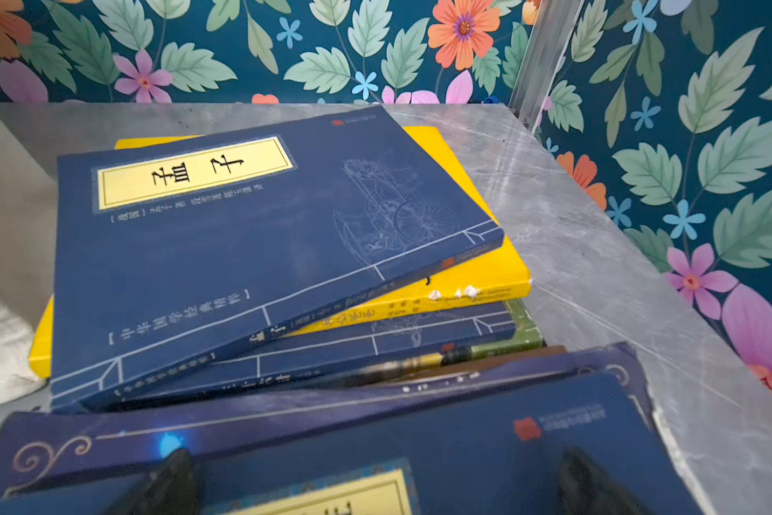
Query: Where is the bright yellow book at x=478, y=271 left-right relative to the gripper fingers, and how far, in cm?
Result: 5.2cm to the right, more or less.
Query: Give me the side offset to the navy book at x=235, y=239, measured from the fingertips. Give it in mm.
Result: Estimate: 60mm to the left.
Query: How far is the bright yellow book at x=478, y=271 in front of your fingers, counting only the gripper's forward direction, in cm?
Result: Around 9.0cm to go.
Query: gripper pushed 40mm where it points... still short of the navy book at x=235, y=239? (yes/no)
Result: Yes.
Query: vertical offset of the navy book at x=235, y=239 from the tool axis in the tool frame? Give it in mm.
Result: It's 23mm up.
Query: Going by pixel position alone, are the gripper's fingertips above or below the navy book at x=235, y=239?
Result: In the frame, the gripper's fingertips are below the navy book at x=235, y=239.
